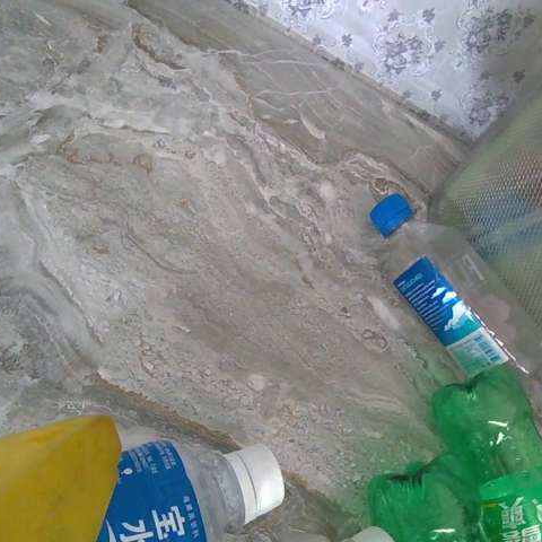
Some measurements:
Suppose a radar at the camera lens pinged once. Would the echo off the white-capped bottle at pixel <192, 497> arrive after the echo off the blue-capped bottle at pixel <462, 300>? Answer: No.
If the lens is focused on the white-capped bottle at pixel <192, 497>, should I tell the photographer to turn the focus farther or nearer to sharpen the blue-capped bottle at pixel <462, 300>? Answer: Farther.
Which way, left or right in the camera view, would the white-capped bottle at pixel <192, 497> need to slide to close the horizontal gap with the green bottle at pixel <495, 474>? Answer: Right.
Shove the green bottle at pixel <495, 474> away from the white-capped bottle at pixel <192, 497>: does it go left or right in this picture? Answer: Right.
